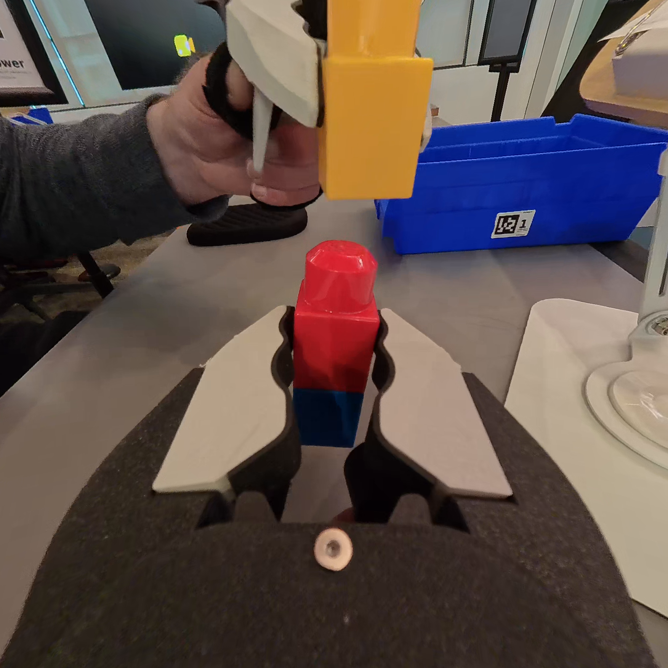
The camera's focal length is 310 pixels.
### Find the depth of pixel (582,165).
0.303 metres

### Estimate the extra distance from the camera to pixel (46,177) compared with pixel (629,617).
0.223 metres

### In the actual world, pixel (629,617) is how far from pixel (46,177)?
0.413 metres

